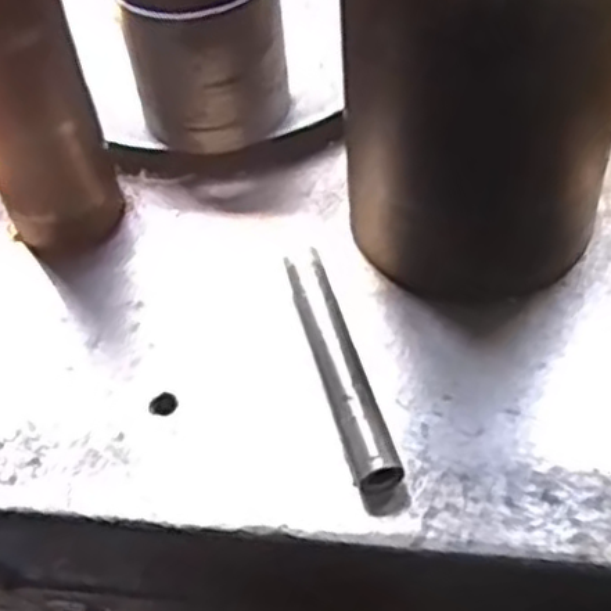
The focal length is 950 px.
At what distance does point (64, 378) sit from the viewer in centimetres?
47.0

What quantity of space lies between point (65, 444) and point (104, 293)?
0.311 feet

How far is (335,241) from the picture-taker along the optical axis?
0.508 metres

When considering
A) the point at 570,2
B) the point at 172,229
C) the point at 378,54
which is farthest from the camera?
the point at 172,229

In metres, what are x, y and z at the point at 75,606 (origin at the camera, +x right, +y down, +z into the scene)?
(-0.125, 0.163, 0.506)

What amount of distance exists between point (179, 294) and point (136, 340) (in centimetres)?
3.4

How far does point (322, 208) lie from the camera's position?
531 mm

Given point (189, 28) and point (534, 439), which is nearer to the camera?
point (534, 439)

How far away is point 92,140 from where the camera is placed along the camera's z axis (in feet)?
1.623

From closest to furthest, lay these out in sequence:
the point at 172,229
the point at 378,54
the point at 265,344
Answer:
the point at 378,54 < the point at 265,344 < the point at 172,229

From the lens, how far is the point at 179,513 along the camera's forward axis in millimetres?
418

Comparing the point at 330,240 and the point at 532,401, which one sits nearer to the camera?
the point at 532,401

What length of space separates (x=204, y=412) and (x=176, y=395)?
1.8 cm

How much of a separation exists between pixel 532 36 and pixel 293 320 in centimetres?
17.9

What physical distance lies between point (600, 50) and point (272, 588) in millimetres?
307

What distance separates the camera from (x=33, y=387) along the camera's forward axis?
467 millimetres

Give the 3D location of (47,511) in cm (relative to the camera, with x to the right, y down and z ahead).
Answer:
(-11.7, 9.4, 42.6)

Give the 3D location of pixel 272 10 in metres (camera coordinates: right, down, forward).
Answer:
(-0.017, -0.152, 0.495)

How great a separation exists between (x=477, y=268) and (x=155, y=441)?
17.8cm

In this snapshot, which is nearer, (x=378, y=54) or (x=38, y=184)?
(x=378, y=54)

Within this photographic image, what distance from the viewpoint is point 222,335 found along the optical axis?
0.476 m

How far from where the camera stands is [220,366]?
18.32 inches

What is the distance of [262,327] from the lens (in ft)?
1.558
